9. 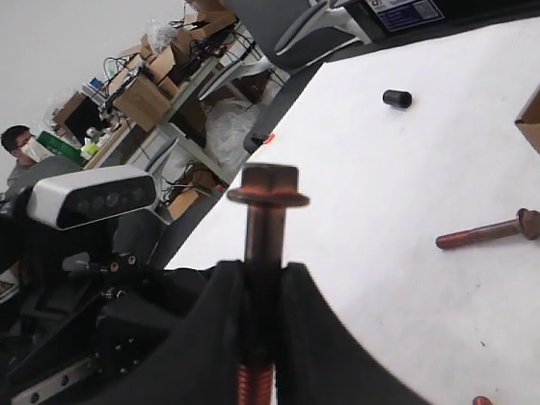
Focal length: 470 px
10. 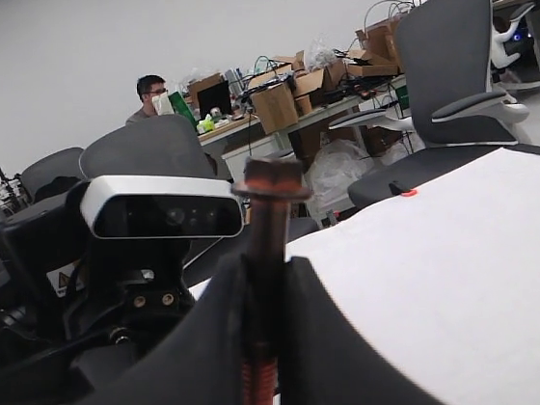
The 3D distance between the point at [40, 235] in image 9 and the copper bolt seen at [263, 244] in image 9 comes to 17 cm.
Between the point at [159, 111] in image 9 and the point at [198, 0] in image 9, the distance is 53 cm.
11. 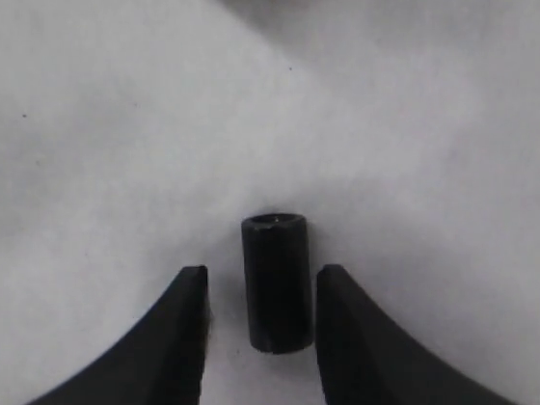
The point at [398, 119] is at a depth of 14 cm.
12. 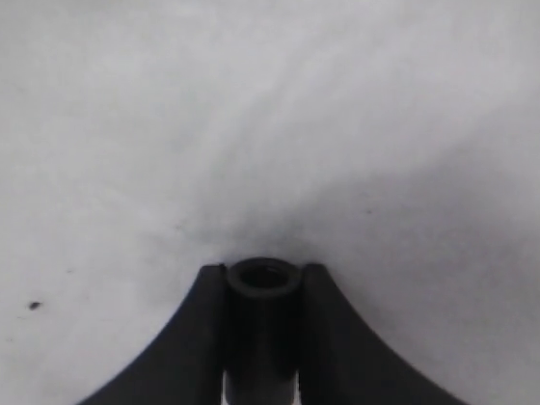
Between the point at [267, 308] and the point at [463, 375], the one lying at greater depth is the point at [463, 375].
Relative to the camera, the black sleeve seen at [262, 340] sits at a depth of 10 cm.
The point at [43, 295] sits 13 cm from the camera.
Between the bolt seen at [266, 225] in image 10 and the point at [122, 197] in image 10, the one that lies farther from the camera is the point at [122, 197] in image 10.
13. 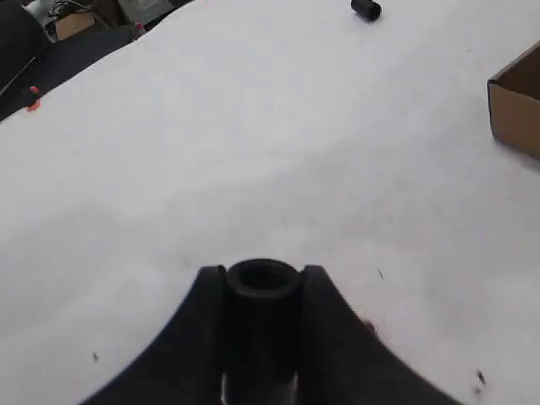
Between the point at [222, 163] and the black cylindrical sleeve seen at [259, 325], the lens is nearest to the black cylindrical sleeve seen at [259, 325].
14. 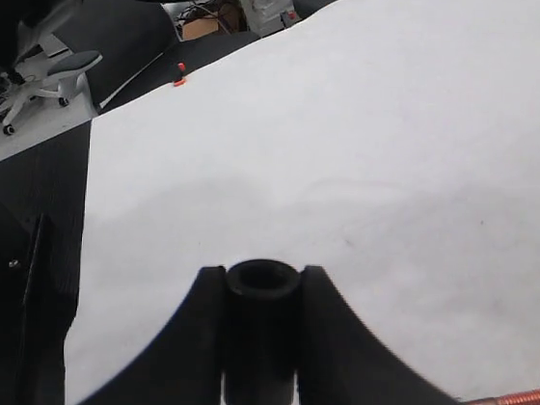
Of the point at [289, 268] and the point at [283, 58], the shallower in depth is the point at [289, 268].
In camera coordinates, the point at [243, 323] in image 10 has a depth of 11 cm.
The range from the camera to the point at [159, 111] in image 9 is 199 cm.
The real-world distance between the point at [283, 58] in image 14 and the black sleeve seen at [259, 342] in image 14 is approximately 48 cm.
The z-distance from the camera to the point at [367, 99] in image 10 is 199 cm.
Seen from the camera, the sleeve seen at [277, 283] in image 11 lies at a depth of 12 cm.
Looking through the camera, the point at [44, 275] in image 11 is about 14 cm away.
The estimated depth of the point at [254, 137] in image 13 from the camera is 41 cm.
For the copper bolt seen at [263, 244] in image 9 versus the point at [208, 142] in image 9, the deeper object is the point at [208, 142] in image 9.
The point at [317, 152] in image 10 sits 236 cm from the camera.
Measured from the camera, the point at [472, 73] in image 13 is 36 cm away.
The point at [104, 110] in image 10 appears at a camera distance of 307 cm.
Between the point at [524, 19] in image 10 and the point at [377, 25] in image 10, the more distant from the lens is the point at [524, 19] in image 10.
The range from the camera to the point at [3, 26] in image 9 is 271 cm.
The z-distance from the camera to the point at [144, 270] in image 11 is 14 cm.
